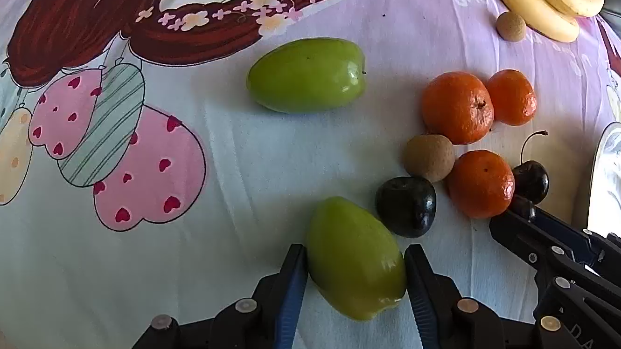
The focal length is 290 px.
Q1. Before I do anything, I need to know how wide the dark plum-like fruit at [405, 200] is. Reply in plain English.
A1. Somewhere near 0.028 metres.

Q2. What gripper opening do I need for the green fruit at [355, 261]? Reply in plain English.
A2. Best guess: 0.037 metres.

